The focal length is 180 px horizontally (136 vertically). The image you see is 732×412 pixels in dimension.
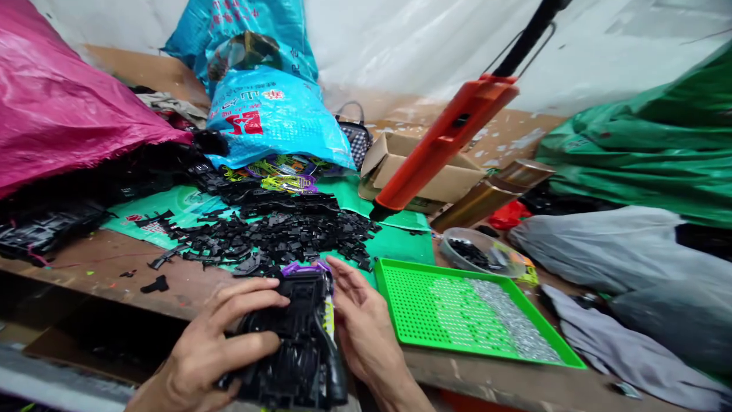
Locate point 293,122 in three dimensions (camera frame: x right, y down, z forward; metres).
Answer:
(-0.191, -0.302, 0.457)

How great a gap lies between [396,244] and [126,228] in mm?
567

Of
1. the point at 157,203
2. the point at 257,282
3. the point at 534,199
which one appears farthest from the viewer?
the point at 534,199

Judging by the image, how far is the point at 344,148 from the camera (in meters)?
0.552

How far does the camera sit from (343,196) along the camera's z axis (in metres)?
0.544

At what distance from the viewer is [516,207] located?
78.1 cm

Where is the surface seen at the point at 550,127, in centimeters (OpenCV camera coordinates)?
(62.4, -37.6, 91.2)

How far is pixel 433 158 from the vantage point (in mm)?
218

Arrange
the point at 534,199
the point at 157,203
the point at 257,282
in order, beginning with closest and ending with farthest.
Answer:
the point at 257,282
the point at 157,203
the point at 534,199

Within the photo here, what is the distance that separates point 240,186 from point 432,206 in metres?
0.532

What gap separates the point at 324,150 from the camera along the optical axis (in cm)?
47.9

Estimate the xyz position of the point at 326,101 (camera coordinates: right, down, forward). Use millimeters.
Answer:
(-143, -510, 656)

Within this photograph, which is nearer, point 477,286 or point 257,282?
point 257,282

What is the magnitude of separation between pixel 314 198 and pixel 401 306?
33.1cm

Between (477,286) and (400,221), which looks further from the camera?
(400,221)

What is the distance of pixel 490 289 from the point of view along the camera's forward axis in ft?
1.427

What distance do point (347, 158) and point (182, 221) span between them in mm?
462

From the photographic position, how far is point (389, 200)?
26.4 centimetres

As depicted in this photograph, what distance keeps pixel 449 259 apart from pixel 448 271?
0.057 meters

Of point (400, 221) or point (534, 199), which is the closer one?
point (400, 221)

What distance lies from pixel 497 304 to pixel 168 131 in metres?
0.731

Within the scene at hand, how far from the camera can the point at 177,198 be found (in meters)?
0.325

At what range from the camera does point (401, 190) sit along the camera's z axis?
0.250m
